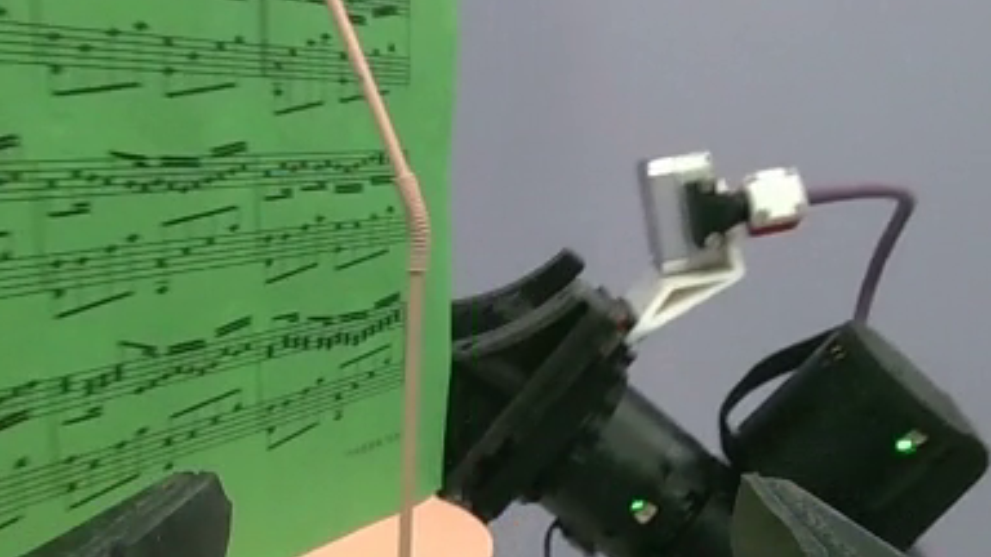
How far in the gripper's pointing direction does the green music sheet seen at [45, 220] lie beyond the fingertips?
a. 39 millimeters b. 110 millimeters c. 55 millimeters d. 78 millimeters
c
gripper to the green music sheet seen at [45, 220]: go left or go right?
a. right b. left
b
